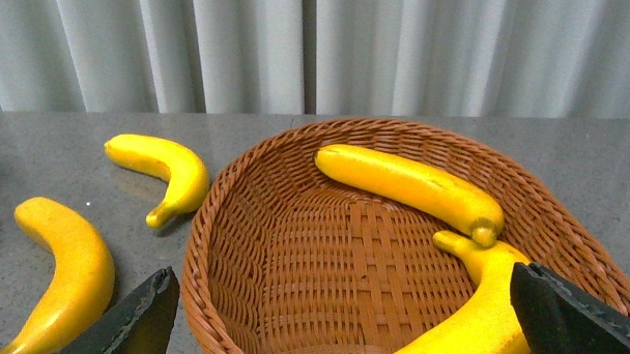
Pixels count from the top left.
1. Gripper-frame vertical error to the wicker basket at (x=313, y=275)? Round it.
14 centimeters down.
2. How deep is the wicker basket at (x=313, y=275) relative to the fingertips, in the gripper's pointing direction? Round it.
16 centimeters.
